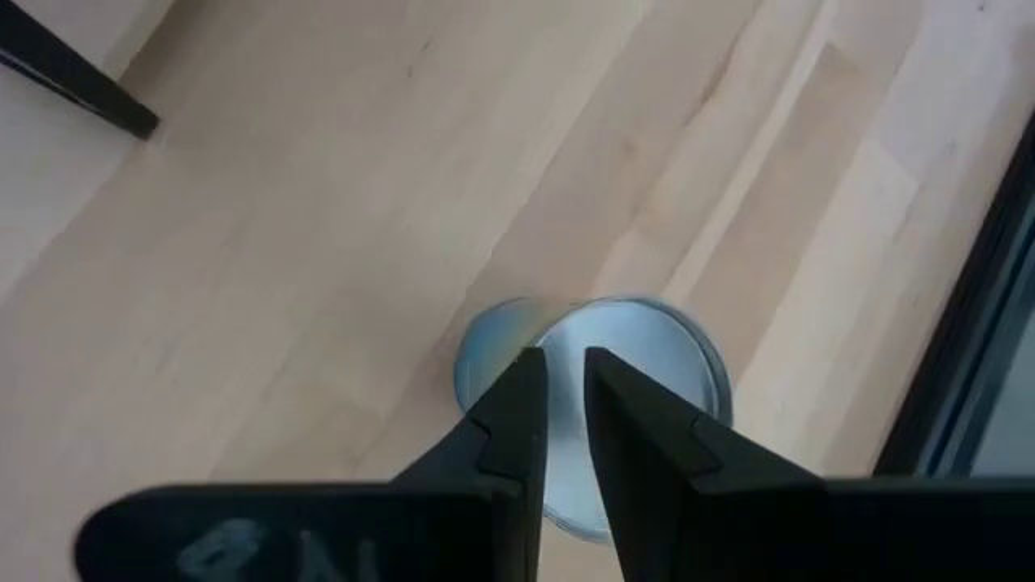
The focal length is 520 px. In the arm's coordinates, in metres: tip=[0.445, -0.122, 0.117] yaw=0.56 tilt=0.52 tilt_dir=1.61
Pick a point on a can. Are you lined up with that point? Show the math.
Can: at (634, 325)
Where the gripper would land: (465, 357)
Offset right in the picture: about 0.029 m
Offset up in the picture: about 0.012 m
Picture right, in the arm's axes = (cos(yaw), sin(yaw)) = (cos(0.56), sin(0.56)) = (0.847, 0.531)
Picture up, in the arm's axes = (-sin(yaw), cos(yaw)) = (-0.531, 0.847)
Move = offset right * picture right + offset up * picture up = 0.029 * (0.847, 0.531) + 0.012 * (-0.531, 0.847) = (0.018, 0.026) m
New position = tip + move = (0.445, -0.122) + (0.018, 0.026) = (0.463, -0.096) m
Length of the move = sqrt(0.018^2 + 0.026^2) = 0.032 m
Lined up (within 0.02 m)? 0.032 >= 0.02, so no
